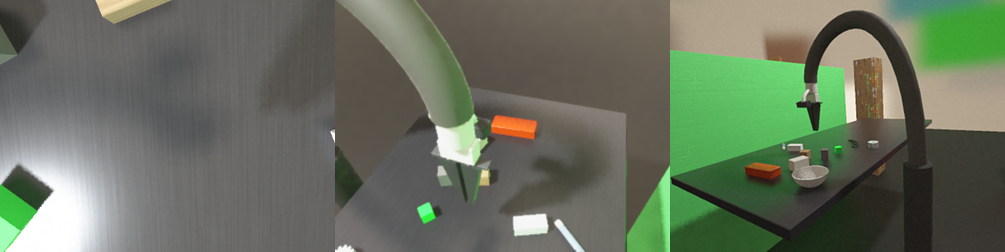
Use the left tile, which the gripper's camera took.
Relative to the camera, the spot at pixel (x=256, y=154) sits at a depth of 20.8cm.
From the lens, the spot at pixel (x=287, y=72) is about 20.0cm away.
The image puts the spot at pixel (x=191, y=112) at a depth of 20.4cm.
